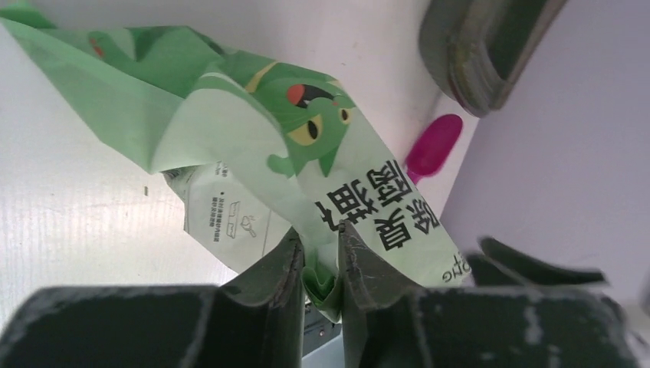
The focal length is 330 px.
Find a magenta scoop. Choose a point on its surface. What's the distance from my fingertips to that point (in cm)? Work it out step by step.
Where the fingertips would meet: pixel (323, 224), depth: about 14.9 cm
Magenta scoop: pixel (429, 152), depth: about 54.6 cm
Forward = object depth - fingertip depth = 54.6 - 14.9 = 39.7 cm
Right of the fingertips: about 17.2 cm
Down from the fingertips: about -7.1 cm
Distance = sqrt(forward^2 + right^2 + down^2) = sqrt(39.7^2 + 17.2^2 + (-7.1)^2) = 43.8 cm
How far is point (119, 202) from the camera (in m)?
0.259
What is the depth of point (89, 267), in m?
0.262
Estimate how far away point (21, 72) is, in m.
0.192
